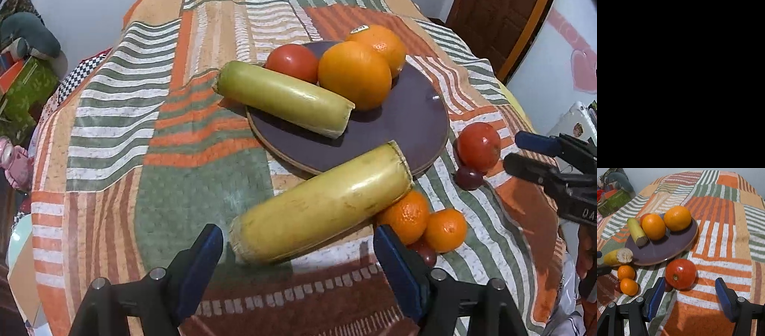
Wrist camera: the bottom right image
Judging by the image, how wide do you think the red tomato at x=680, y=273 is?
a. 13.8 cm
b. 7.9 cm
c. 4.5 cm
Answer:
c
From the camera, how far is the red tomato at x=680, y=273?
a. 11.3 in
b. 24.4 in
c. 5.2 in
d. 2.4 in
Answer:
c
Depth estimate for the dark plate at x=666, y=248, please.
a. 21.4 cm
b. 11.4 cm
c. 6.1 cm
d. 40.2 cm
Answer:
a
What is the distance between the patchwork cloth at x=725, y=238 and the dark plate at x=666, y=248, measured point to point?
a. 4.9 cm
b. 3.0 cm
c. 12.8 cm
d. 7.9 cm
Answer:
c
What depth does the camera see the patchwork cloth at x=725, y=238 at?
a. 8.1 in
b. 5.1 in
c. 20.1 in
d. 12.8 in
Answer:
a
